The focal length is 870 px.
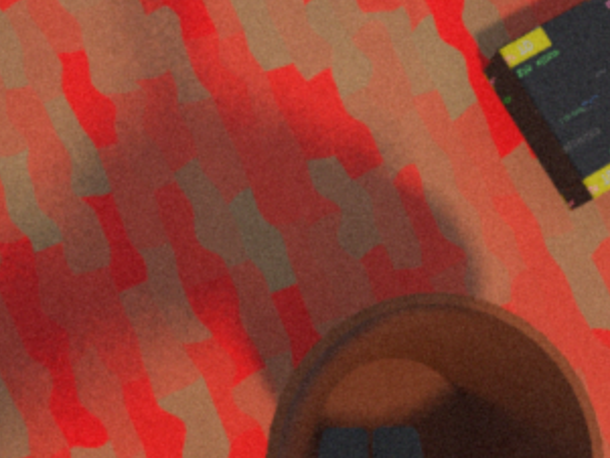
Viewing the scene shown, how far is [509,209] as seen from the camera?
333 millimetres

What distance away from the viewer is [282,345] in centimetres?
32.3

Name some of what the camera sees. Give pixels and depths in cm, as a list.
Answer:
- cup (467,416): 31.6 cm

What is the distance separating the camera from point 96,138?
0.334m

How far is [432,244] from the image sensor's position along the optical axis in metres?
0.330

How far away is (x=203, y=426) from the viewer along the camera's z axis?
0.318 metres

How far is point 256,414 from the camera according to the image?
31.9cm

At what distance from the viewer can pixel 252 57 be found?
0.340 m

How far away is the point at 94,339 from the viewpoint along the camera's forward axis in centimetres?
32.2
